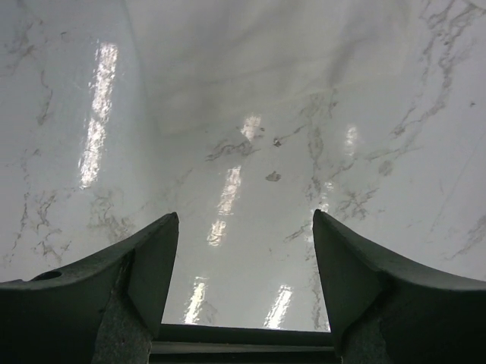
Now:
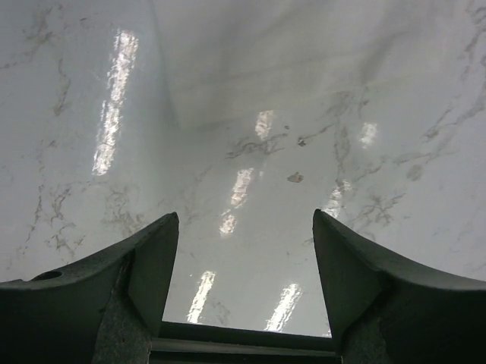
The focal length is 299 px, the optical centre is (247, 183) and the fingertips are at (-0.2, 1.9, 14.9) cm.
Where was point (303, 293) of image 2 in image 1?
[287, 290]
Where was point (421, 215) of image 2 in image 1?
[395, 208]
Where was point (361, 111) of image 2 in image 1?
[332, 111]
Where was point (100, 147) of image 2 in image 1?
[84, 154]
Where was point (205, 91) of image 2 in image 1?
[182, 97]
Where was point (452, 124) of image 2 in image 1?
[417, 121]
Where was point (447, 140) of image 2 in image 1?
[414, 137]
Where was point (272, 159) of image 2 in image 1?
[250, 160]
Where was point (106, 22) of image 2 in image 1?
[86, 35]
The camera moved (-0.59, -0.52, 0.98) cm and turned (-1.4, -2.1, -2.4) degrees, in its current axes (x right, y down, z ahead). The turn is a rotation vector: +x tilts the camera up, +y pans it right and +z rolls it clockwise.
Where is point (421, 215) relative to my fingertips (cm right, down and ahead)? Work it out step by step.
Match in image 1: (395, 208)
Lens distortion: small, but the shift is too small to rely on once the turn is undone
Depth by eye ≈ 23.7 cm
Right of the camera ≈ 14.0 cm
Down from the camera ≈ 2.6 cm
From the fingertips = (right, down, depth) - fingertips = (14.0, 2.6, 23.7) - (-0.2, 1.9, 14.9) = (14.2, 0.7, 8.8) cm
Between the fingers? no
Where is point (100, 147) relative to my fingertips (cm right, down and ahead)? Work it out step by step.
Match in image 1: (84, 154)
Lens distortion: small
With the camera's turn undone = (84, 154) rotated by (1.4, 2.1, 2.4) degrees = (99, 141)
Shift in y = 141 - 147 = -6 px, too small to triangulate
Depth by eye ≈ 16.9 cm
Right of the camera = (x - centre x) × depth / focal length = (100 - 247) × 16.9 / 299 = -8.3 cm
Down from the camera = (y - centre y) × depth / focal length = (147 - 183) × 16.9 / 299 = -2.0 cm
From the fingertips = (right, down, depth) - fingertips = (-8.3, -2.0, 16.9) - (-0.2, 1.9, 14.9) = (-8.1, -3.9, 2.0) cm
Between the fingers? no
